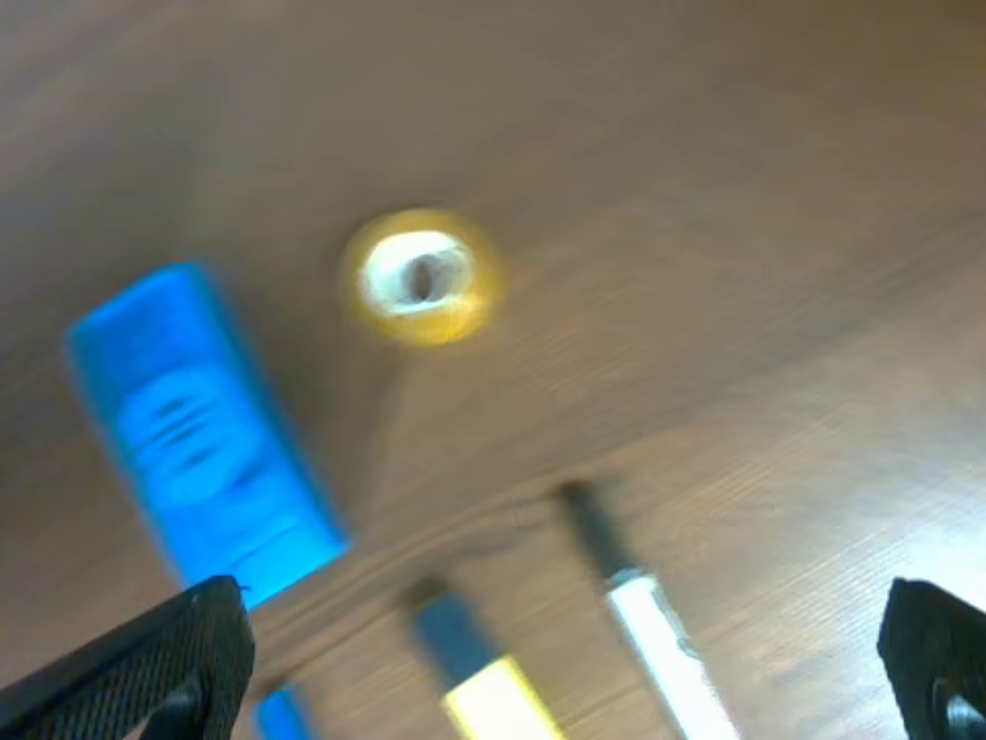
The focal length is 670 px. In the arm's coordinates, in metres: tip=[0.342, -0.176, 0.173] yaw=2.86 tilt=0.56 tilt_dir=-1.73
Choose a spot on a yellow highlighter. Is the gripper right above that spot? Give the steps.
Yellow highlighter: at (491, 706)
Spot straight below the gripper: (606, 510)
Gap right in the picture ≈ -0.044 m
Gap up in the picture ≈ -0.075 m
Picture right, in the arm's axes = (cos(yaw), sin(yaw)) = (cos(2.86), sin(2.86)) = (-0.961, 0.278)
Picture up, in the arm's axes = (-sin(yaw), cos(yaw)) = (-0.278, -0.961)
Move = gap right · picture right + gap up · picture up = -0.044 · (-0.961, 0.278) + (-0.075) · (-0.278, -0.961) = (0.063, 0.060) m
New position = tip + move = (0.342, -0.176) + (0.063, 0.060) = (0.405, -0.116) m
Distance to move = √(0.063² + 0.060²) = 0.087 m
Lined up (within 0.02 m)? 0.087 ≥ 0.02, so no
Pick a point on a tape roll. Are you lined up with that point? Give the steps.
Tape roll: at (424, 286)
Spot straight below the gripper: (606, 510)
Gap right in the picture ≈ -0.081 m
Gap up in the picture ≈ 0.095 m
Picture right, in the arm's axes = (cos(yaw), sin(yaw)) = (cos(2.86), sin(2.86)) = (-0.961, 0.278)
Picture up, in the arm's axes = (-sin(yaw), cos(yaw)) = (-0.278, -0.961)
Move = gap right · picture right + gap up · picture up = -0.081 · (-0.961, 0.278) + 0.095 · (-0.278, -0.961) = (0.051, -0.114) m
New position = tip + move = (0.342, -0.176) + (0.051, -0.114) = (0.393, -0.290) m
Distance to move = √(0.051² + (-0.114)²) = 0.125 m
Lined up (within 0.02 m)? 0.125 ≥ 0.02, so no
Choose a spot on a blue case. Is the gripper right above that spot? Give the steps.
Blue case: at (173, 391)
Spot straight below the gripper: (606, 510)
Gap right in the picture ≈ -0.176 m
Gap up in the picture ≈ 0.046 m
Picture right, in the arm's axes = (cos(yaw), sin(yaw)) = (cos(2.86), sin(2.86)) = (-0.961, 0.278)
Picture up, in the arm's axes = (-sin(yaw), cos(yaw)) = (-0.278, -0.961)
Move = gap right · picture right + gap up · picture up = -0.176 · (-0.961, 0.278) + 0.046 · (-0.278, -0.961) = (0.156, -0.093) m
New position = tip + move = (0.342, -0.176) + (0.156, -0.093) = (0.498, -0.269) m
Distance to move = √(0.156² + (-0.093)²) = 0.182 m
Lined up (within 0.02 m)? 0.182 ≥ 0.02, so no
